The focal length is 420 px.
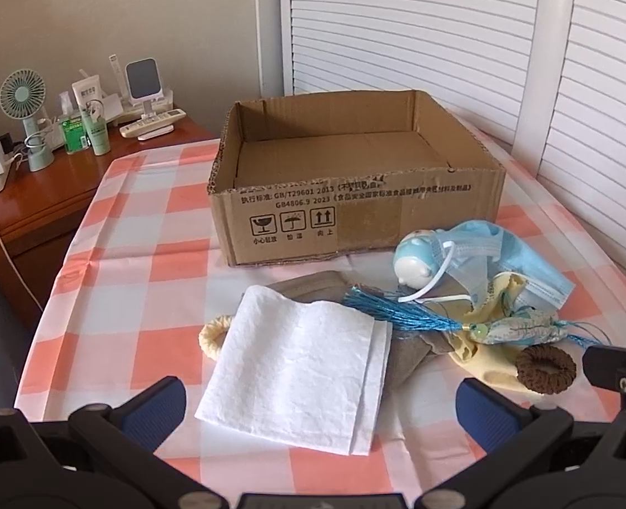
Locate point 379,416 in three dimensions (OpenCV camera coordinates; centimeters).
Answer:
(4.2, 10.2, 24.6)

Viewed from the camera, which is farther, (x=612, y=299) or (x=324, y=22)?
(x=324, y=22)

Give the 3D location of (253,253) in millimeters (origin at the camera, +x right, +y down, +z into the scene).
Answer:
(-51, -1, 354)

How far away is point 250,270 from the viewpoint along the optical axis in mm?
361

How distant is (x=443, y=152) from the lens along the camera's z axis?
47.4 cm

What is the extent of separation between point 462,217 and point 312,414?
22.0 centimetres

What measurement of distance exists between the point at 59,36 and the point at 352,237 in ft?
2.93

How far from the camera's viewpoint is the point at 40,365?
0.28 meters

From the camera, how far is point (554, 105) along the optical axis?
1.497 feet

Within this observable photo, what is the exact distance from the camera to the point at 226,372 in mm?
253

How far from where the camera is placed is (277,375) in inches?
10.07

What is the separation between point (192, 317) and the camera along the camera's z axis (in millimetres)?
322

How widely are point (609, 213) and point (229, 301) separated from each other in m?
0.47

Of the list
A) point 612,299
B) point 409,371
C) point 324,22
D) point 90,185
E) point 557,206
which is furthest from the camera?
point 324,22

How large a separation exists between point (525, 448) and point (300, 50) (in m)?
1.09

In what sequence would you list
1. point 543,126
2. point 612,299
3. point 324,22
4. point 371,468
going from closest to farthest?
point 371,468 → point 612,299 → point 543,126 → point 324,22

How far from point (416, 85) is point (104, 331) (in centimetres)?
66.4

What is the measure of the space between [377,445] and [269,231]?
18.9cm

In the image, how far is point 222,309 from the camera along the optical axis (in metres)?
0.33

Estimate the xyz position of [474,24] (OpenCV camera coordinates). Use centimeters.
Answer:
(25.0, -36.7, 54.6)

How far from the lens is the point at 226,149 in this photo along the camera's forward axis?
41.0cm

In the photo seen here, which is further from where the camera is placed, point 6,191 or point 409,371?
point 6,191

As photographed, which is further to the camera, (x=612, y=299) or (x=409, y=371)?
(x=612, y=299)
